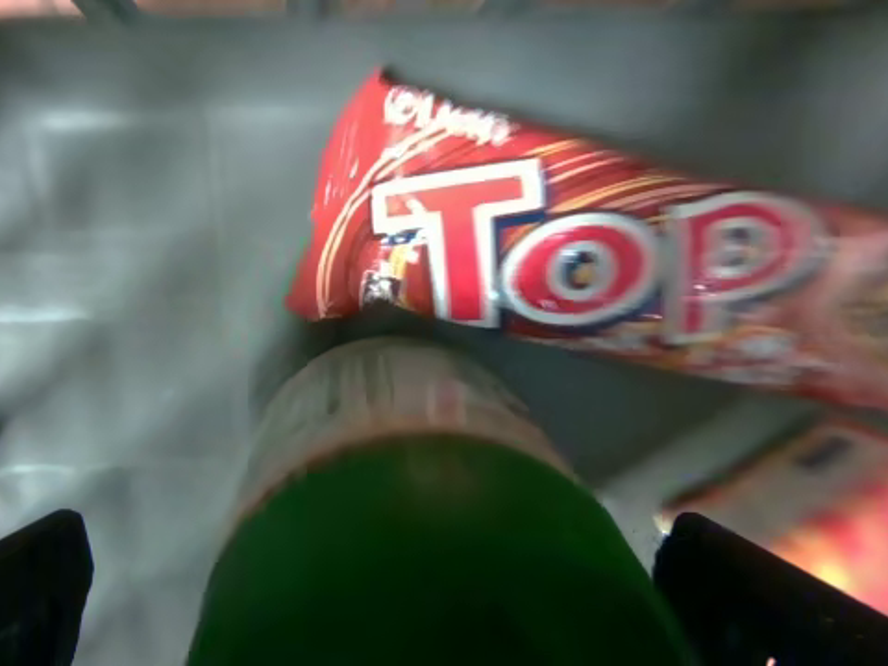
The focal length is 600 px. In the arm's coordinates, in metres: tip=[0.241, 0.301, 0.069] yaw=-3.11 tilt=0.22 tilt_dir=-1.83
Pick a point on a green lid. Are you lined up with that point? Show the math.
Green lid: at (420, 554)
Where the gripper would land: (352, 417)
Gap right in the picture ~ 0.005 m
Gap up in the picture ~ 0.016 m (measured in the arm's xy plane; from this camera angle, the point appears below the landing spot)
Picture right, in the arm's axes = (cos(yaw), sin(yaw)) = (cos(-3.11), sin(-3.11)) = (-1.000, -0.032)
Picture up, in the arm's axes = (-sin(yaw), cos(yaw)) = (0.032, -1.000)
Move = gap right * picture right + gap up * picture up = 0.005 * (-1.000, -0.032) + 0.016 * (0.032, -1.000) = (-0.004, -0.016) m
New position = tip + move = (0.241, 0.301) + (-0.004, -0.016) = (0.237, 0.285) m
Distance to move = sqrt((-0.004)**2 + (-0.016)**2) = 0.016 m
Lined up (within 0.02 m)? 0.016 < 0.02, so yes
